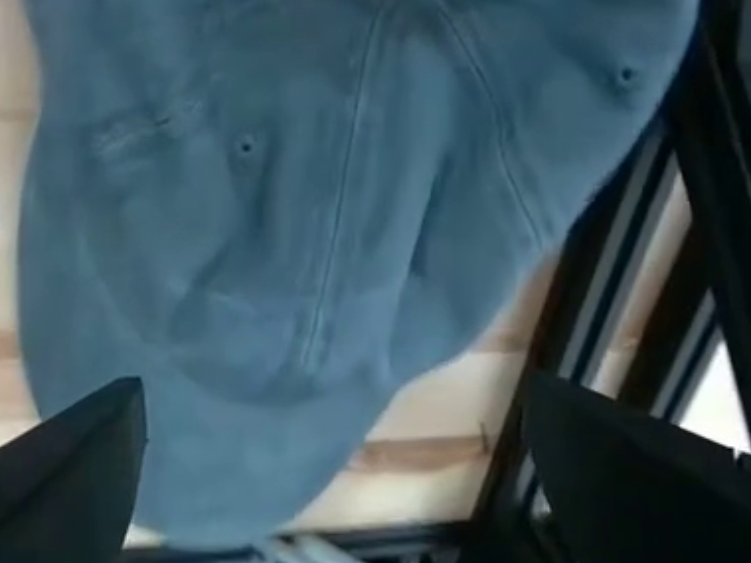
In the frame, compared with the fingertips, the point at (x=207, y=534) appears lower.
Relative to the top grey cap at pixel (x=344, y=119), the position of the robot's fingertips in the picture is lower.
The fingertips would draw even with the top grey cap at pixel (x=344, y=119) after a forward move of 100 mm.
